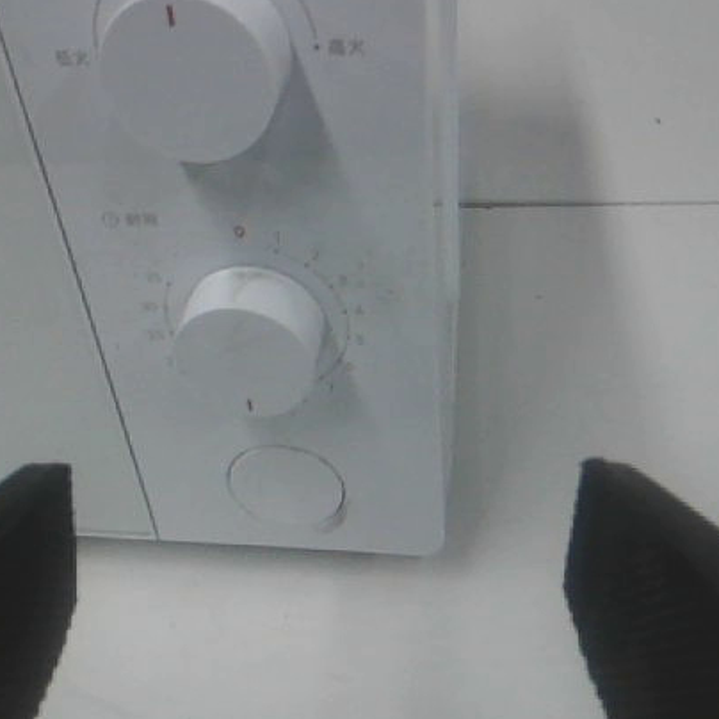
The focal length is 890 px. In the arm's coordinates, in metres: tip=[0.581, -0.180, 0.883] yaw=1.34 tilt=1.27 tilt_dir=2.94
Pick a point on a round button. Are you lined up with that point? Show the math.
Round button: pixel (285, 486)
Going straight down, the gripper lands: below the image
Gap right in the image ≈ -0.015 m
Gap up in the image ≈ 0.104 m
Image right, in the arm's axes = (cos(yaw), sin(yaw)) = (cos(1.34), sin(1.34)) = (0.229, 0.973)
Image up, in the arm's axes = (-sin(yaw), cos(yaw)) = (-0.973, 0.229)
Move = gap right · image right + gap up · image up = -0.015 · (0.229, 0.973) + 0.104 · (-0.973, 0.229) = (-0.105, 0.009) m
Target = tip + move = (0.581, -0.180) + (-0.105, 0.009) = (0.476, -0.171) m
Distance to move = √((-0.105)² + 0.009²) = 0.105 m
Lined up (within 0.02 m)? 0.105 ≥ 0.02, so no
